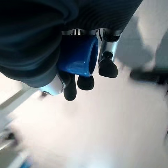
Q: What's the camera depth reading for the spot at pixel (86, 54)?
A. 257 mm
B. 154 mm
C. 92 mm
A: C.
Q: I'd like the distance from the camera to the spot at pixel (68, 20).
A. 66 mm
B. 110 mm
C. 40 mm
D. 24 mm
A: A.
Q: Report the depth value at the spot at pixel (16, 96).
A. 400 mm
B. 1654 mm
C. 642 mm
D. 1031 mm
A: A.
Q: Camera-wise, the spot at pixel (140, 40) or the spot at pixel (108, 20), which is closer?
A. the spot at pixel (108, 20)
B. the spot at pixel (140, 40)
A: A.
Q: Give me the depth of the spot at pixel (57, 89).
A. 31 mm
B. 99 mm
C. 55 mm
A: B.
